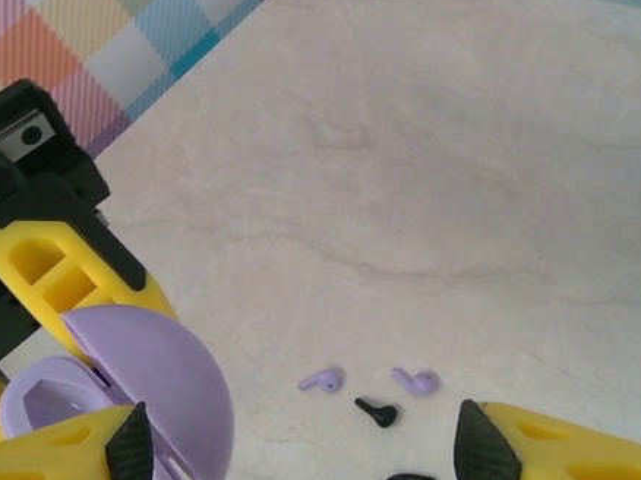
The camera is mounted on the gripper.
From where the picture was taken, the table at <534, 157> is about 18.6 inches away.
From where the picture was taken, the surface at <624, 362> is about 14.4 inches away.
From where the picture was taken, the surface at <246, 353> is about 18.6 inches away.
